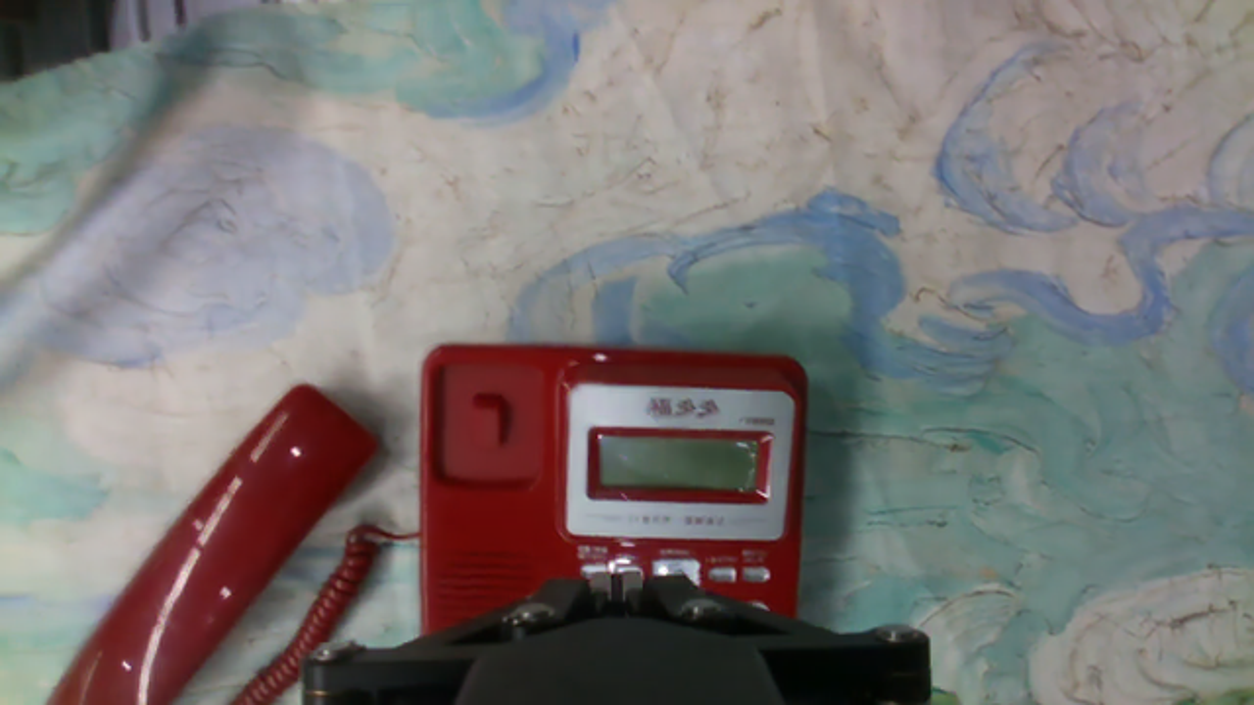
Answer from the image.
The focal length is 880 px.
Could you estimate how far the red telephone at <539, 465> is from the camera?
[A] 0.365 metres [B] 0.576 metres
A
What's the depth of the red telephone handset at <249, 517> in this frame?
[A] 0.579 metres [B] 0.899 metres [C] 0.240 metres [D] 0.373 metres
D
